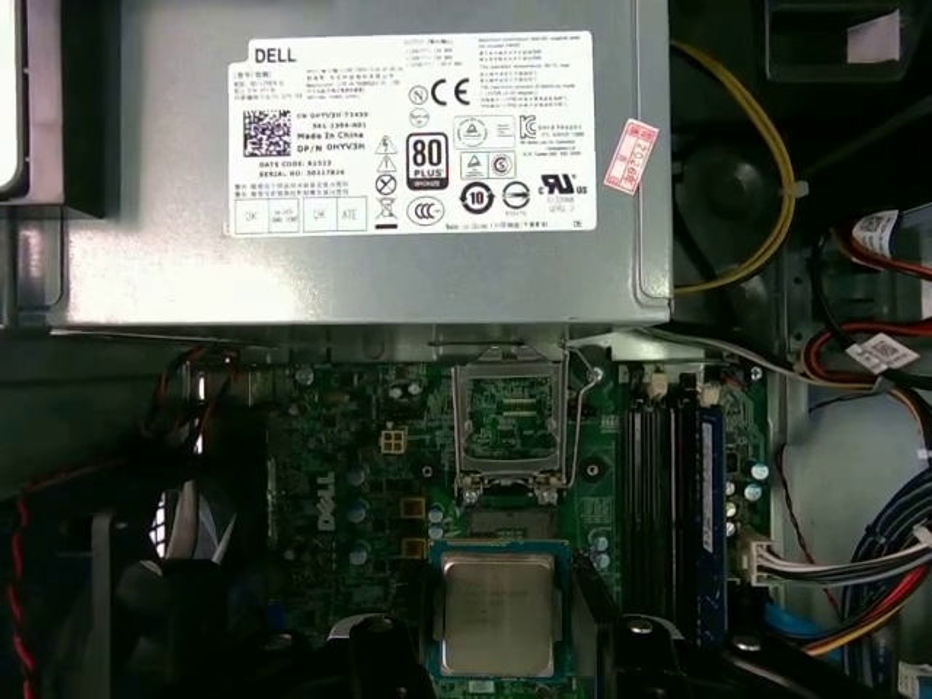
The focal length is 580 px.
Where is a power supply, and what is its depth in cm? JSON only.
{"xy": [366, 162], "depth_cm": 12.1}
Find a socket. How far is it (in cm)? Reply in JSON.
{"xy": [510, 412], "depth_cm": 26.2}
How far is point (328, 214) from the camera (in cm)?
12.1
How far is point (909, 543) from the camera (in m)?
0.21
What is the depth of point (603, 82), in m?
0.12
